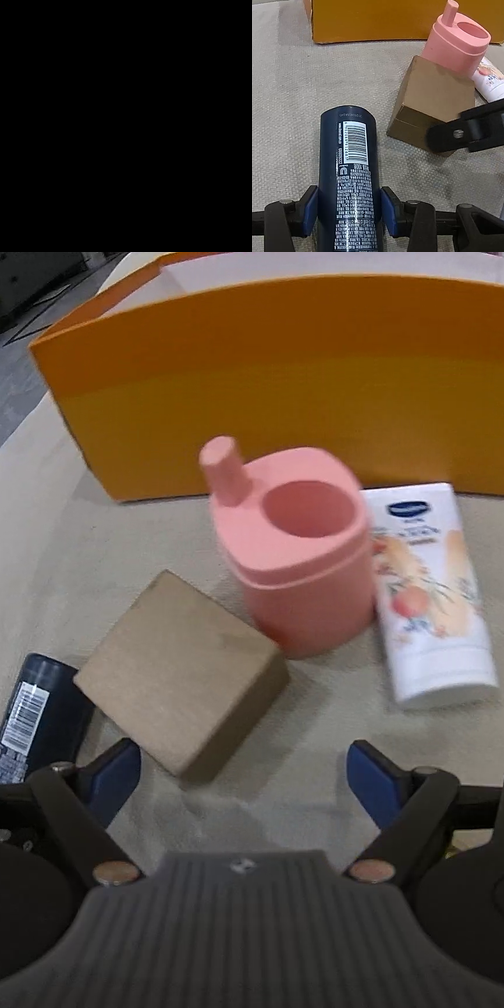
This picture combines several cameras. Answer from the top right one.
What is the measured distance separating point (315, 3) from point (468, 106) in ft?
0.539

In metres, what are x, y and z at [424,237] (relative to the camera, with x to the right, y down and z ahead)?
(0.016, 0.038, 0.074)

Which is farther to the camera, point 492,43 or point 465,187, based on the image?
point 492,43

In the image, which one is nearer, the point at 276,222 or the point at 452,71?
the point at 276,222

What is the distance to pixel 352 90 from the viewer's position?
216 millimetres

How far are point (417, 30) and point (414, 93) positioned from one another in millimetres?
139

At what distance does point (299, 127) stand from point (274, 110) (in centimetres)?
3.0

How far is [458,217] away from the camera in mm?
91

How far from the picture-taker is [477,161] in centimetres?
19.8

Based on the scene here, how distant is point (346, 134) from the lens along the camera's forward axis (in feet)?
0.469

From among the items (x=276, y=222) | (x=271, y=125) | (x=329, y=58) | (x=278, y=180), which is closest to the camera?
(x=276, y=222)

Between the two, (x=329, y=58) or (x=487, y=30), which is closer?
(x=329, y=58)

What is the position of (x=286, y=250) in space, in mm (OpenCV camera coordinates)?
(-27, 38, 62)

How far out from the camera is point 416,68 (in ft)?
0.589

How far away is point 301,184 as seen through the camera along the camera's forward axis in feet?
0.518

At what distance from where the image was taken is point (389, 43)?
0.879 feet

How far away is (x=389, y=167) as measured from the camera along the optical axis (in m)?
0.178

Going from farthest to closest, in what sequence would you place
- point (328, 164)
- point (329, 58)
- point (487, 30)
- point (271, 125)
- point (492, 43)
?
point (492, 43), point (487, 30), point (329, 58), point (271, 125), point (328, 164)

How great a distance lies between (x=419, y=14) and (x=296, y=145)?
194mm

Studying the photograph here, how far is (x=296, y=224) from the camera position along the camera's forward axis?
0.092m

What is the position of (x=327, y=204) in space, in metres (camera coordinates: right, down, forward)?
(-0.027, 0.043, 0.123)

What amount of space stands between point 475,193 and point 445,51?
4.84 inches

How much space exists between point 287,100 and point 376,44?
12.3 centimetres
